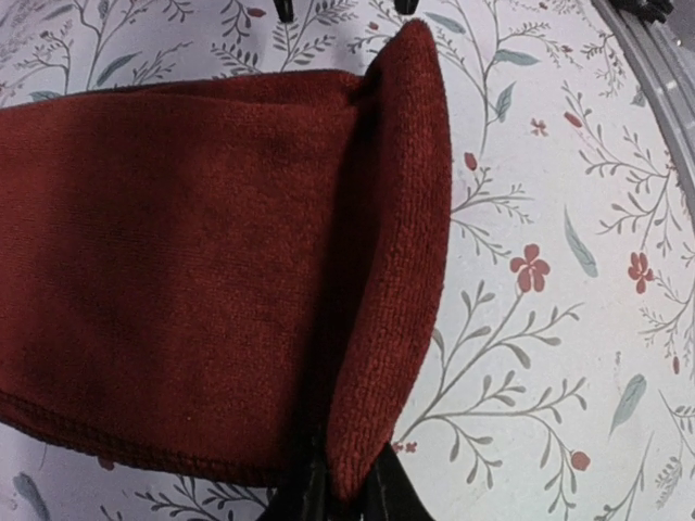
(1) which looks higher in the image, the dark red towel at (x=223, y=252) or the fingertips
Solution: The dark red towel at (x=223, y=252).
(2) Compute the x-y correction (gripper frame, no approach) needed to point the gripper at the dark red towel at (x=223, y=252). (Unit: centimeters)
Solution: 3.8cm left, 4.0cm up.
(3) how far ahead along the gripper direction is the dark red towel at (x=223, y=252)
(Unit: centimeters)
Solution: Around 3.8cm.
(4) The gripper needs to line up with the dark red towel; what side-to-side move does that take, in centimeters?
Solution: 3.8cm left.
